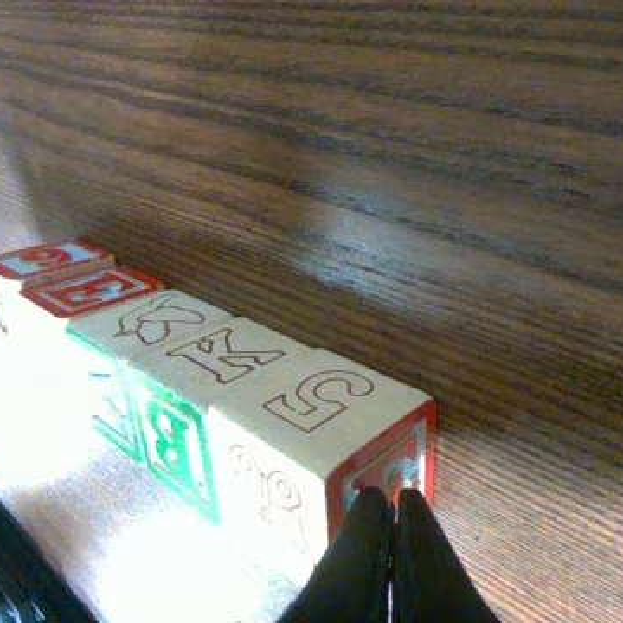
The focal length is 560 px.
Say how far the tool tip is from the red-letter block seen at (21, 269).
133 mm

